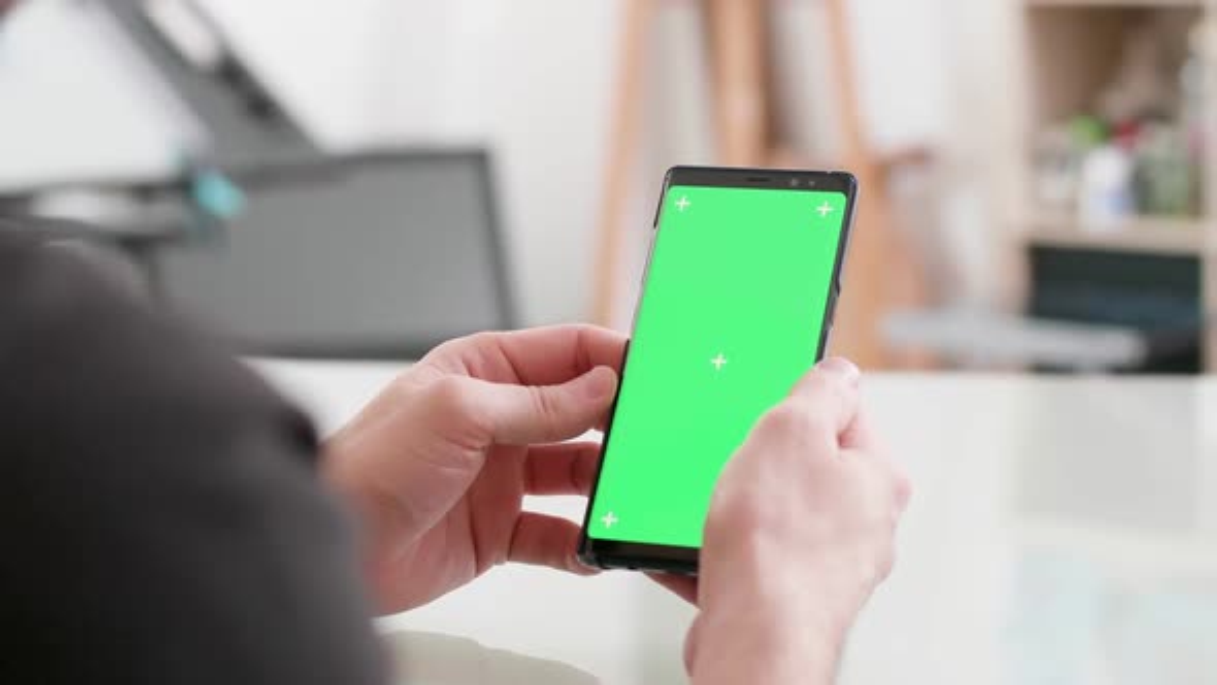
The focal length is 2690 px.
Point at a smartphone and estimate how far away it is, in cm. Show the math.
Pixel: (712, 349)
Endpoints: (617, 564), (791, 172)
Span in pixels = sqrt((791 - 617)**2 + (564 - 172)**2) = 429 px
Real span ~ 15.3 cm
Distance = focal length * real span / span in pixels = 2690 * 15.3 / 429 = 95.9 cm
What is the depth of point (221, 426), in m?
0.630
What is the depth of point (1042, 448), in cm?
127.8
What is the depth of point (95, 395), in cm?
62.6
